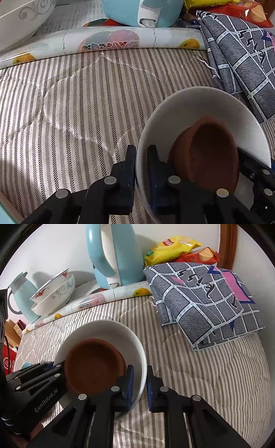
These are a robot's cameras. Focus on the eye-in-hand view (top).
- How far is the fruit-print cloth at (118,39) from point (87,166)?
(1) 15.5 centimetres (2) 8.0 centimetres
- (1) 15.5 centimetres
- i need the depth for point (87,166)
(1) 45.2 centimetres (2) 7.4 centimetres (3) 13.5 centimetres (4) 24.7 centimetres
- (3) 13.5 centimetres
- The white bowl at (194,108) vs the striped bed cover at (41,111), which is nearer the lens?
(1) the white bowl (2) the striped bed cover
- (1) the white bowl
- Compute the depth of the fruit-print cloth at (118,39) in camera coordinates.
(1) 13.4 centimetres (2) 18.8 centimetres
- (2) 18.8 centimetres
